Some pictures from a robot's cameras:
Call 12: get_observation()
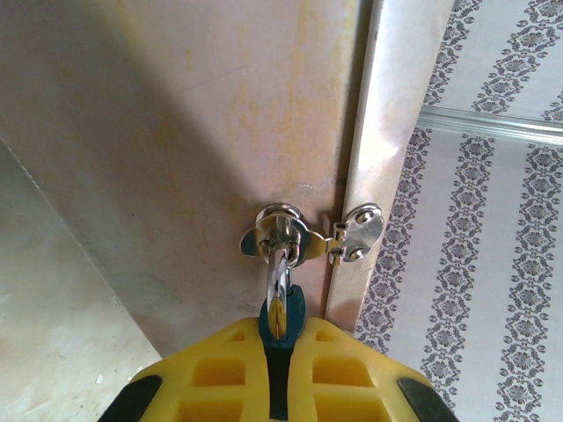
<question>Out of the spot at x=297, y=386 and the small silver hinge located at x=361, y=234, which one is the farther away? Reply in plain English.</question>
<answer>Of the spot at x=297, y=386 and the small silver hinge located at x=361, y=234, the one farther from the camera is the small silver hinge located at x=361, y=234.</answer>
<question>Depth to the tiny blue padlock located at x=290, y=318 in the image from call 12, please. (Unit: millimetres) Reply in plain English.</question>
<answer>Seen from the camera, the tiny blue padlock located at x=290, y=318 in the image from call 12 lies at a depth of 81 mm.</answer>
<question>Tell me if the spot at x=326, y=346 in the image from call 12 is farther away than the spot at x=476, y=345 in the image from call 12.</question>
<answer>No.</answer>
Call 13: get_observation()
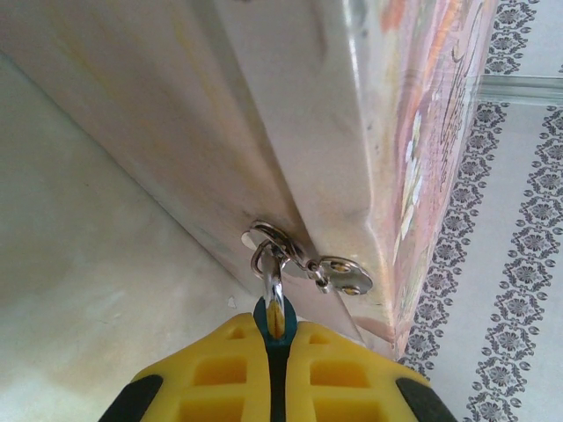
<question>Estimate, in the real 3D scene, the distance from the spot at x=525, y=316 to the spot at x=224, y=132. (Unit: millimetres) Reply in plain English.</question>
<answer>The direct distance between the spot at x=525, y=316 and the spot at x=224, y=132 works out to 704 mm.</answer>
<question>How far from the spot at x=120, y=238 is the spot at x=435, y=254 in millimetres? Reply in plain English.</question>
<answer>The estimated distance from the spot at x=120, y=238 to the spot at x=435, y=254 is 661 mm.</answer>
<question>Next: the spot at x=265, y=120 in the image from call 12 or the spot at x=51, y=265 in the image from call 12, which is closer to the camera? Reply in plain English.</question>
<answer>Between the spot at x=265, y=120 in the image from call 12 and the spot at x=51, y=265 in the image from call 12, the lens is nearest to the spot at x=265, y=120 in the image from call 12.</answer>
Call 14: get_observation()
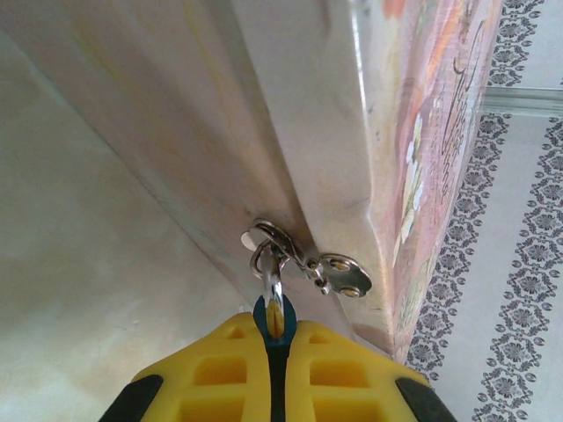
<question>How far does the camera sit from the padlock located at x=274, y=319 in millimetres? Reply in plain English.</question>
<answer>The padlock located at x=274, y=319 has a depth from the camera of 82 mm.</answer>
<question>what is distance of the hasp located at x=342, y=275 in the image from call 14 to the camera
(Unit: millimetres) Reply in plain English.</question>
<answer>The z-distance from the camera to the hasp located at x=342, y=275 in the image from call 14 is 87 mm.</answer>
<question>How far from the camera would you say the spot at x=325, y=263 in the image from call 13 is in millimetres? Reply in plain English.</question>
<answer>The range from the camera to the spot at x=325, y=263 in the image from call 13 is 76 mm.</answer>
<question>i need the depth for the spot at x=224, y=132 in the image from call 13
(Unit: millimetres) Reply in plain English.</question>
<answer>The spot at x=224, y=132 in the image from call 13 appears at a camera distance of 60 mm.</answer>
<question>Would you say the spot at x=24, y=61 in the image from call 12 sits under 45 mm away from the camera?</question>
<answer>No.</answer>
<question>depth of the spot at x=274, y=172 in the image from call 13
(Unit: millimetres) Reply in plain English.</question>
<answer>The camera sees the spot at x=274, y=172 in the image from call 13 at a depth of 61 mm.</answer>
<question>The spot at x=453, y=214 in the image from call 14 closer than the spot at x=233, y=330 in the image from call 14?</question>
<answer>No.</answer>
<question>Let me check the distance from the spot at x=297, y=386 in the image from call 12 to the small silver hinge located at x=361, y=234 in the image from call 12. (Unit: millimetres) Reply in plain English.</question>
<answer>From the spot at x=297, y=386 in the image from call 12 to the small silver hinge located at x=361, y=234 in the image from call 12 it is 39 mm.</answer>
